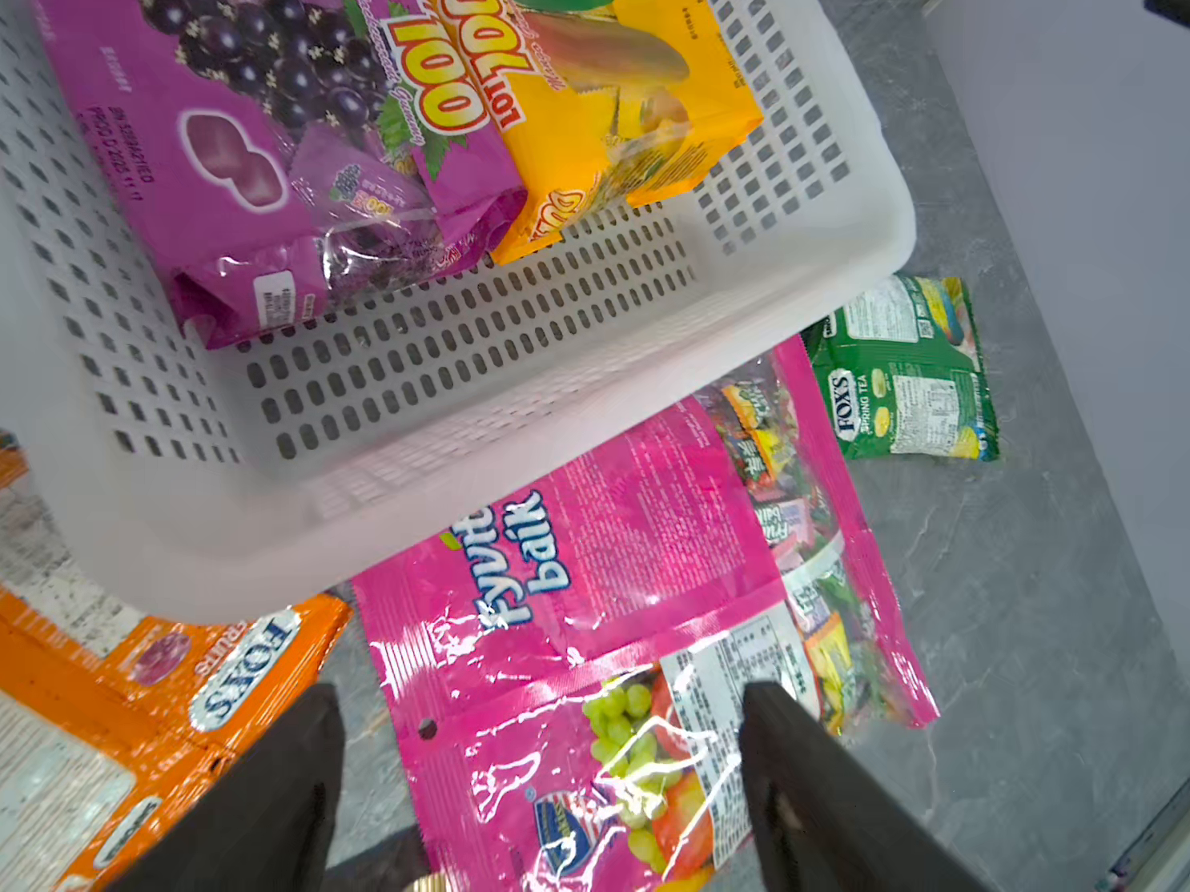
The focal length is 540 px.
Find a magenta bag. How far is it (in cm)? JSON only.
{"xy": [301, 196], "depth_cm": 19.5}
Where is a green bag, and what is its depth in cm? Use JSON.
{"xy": [894, 349], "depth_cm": 35.5}
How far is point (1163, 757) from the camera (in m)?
0.408
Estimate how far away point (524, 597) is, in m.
0.235
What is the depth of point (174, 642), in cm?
18.7
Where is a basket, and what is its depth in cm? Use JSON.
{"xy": [269, 443], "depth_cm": 22.9}
